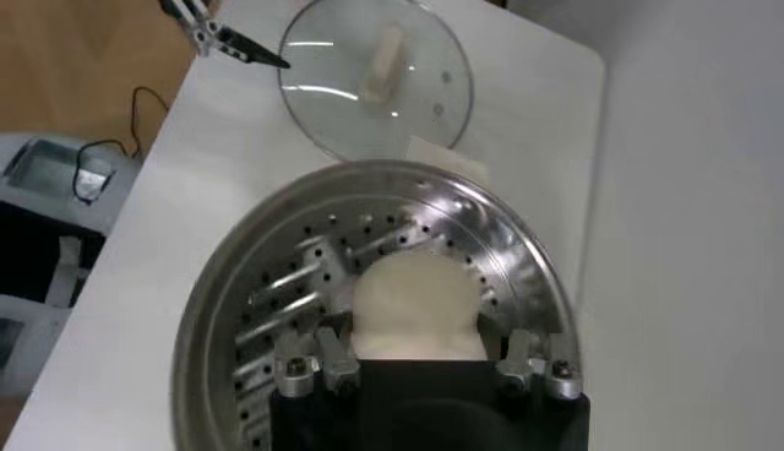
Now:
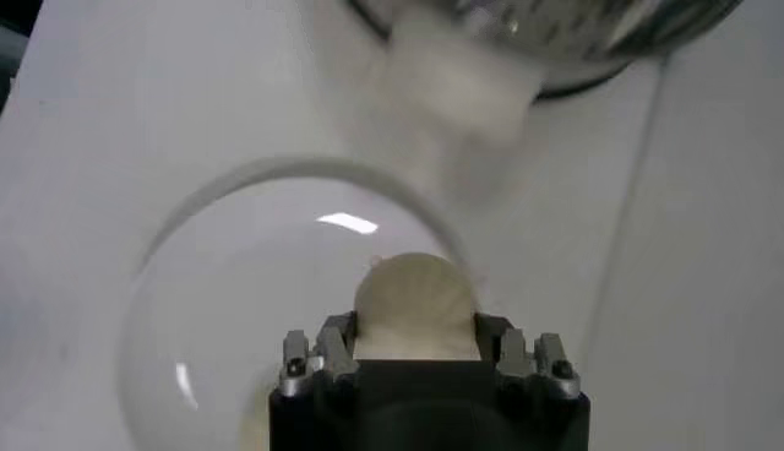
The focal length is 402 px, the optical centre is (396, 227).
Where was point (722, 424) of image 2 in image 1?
out of view
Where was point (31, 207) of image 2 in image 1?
out of view
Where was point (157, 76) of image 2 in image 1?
out of view
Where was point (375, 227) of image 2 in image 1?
out of view
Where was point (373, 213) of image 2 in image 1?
out of view
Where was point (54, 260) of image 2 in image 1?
out of view
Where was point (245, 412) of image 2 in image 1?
out of view
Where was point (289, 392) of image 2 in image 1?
on the gripper
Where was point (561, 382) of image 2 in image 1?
on the gripper
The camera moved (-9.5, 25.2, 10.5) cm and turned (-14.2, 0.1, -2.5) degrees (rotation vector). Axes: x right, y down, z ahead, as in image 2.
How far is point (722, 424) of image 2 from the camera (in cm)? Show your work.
In image 1: out of view, so can't triangulate
Depth by eye ~ 49.0 cm
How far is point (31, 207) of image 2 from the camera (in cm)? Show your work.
In image 1: out of view, so can't triangulate
Depth by eye ~ 32.6 cm
